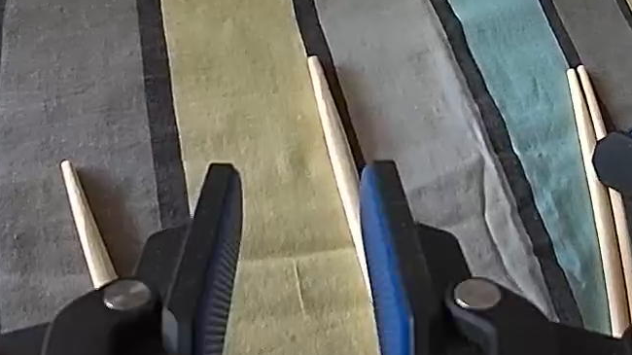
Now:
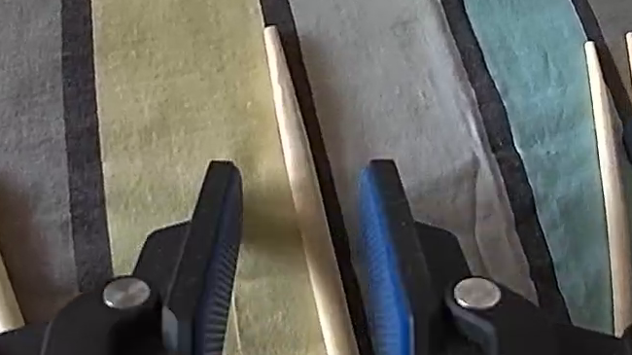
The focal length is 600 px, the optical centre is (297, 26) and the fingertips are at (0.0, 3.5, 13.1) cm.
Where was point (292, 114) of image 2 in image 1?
[334, 123]
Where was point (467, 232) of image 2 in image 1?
[477, 218]
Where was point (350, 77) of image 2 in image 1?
[377, 96]
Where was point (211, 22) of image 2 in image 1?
[264, 54]
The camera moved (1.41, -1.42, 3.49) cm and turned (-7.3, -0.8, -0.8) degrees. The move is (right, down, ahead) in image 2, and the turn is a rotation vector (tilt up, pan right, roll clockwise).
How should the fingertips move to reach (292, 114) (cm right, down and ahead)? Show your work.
Same point in image 1: (334, 123)
Lens distortion: small
Without the rotation = (334, 123) rotated by (7.3, 0.8, 0.8) degrees = (341, 46)
Shift in y = 46 − 114 = -68 px
Pixels from centre = 46 − 26 = 20 px
Depth = (focal length × move down − pixels from centre × move ahead) / shift = (600 × (-1.42) − 20 × 3.49) / (-68) = (-852 − 69.8) / (-68) = -921.8 / (-68) = 13.6 cm
Right of the camera = (x − centre x) × depth / focal length = (292 − 297) × 13.6 / 600 = -0.1 cm
Down from the camera = (y − centre y) × depth / focal length = (114 − 26) × 13.6 / 600 = 2.0 cm
Offset = (right, down, depth) − fingertips = (-0.1, 2.0, 13.6) − (0.0, 3.5, 13.1) = (-0.1, -1.5, 0.5) cm
Between the fingers? maybe
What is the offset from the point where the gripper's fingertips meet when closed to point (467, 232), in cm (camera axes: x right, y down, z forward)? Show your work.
Same point in image 1: (477, 218)
Lens distortion: large, but it mostly cancels out here
Without the rotation = (477, 218) rotated by (7.3, 0.8, 0.8) degrees = (478, 140)
Shift in y = 140 − 232 = -92 px
Pixels from centre = 140 − 26 = 114 px
Depth = (focal length × move down − pixels from centre × move ahead) / shift = (600 × (-1.42) − 114 × 3.49) / (-92) = (-852 − 397.86) / (-92) = -1249.86 / (-92) = 13.6 cm
Right of the camera ≈ 4.1 cm
Down from the camera ≈ 5.0 cm
Offset = (right, down, depth) − fingertips = (4.1, 5.0, 13.6) − (0.0, 3.5, 13.1) = (4.1, 1.5, 0.5) cm
Between the fingers? maybe
